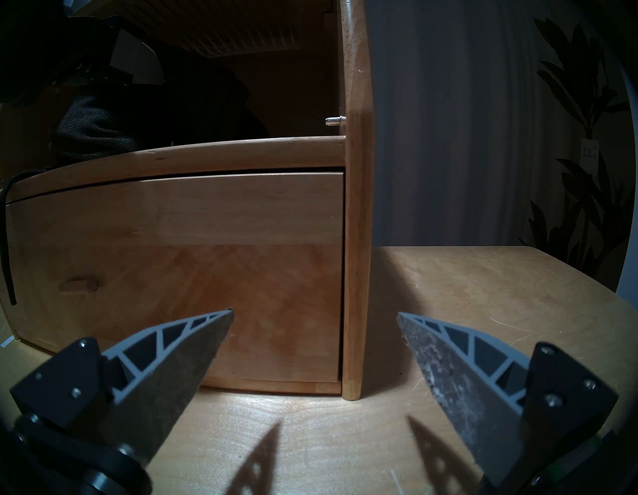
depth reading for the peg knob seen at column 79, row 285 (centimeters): 13.8
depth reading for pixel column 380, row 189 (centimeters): 94.7
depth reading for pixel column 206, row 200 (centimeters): 12.3
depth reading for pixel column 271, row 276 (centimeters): 13.7
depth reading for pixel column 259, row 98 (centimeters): 33.9
